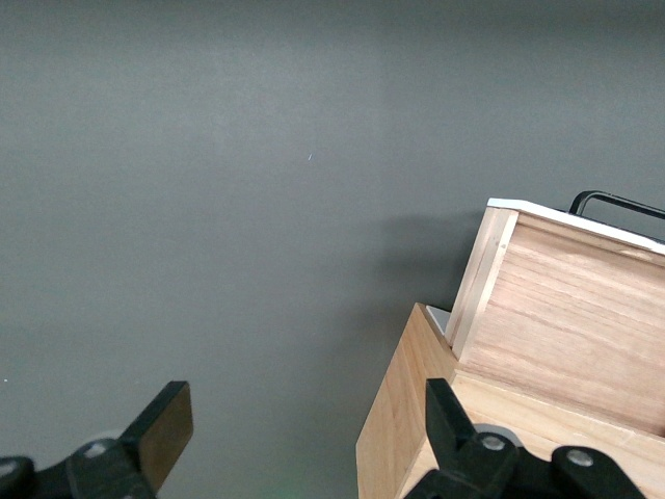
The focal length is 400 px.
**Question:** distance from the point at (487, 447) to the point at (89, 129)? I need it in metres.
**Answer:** Roughly 0.612 m

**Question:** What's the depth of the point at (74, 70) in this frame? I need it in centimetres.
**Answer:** Roughly 52.2 cm

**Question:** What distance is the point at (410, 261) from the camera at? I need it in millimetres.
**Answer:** Roughly 576 mm

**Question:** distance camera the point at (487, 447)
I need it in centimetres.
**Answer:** Roughly 10.3 cm

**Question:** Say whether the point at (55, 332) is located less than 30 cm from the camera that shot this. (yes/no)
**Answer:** No

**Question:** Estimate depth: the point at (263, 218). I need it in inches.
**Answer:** Roughly 22.2 in

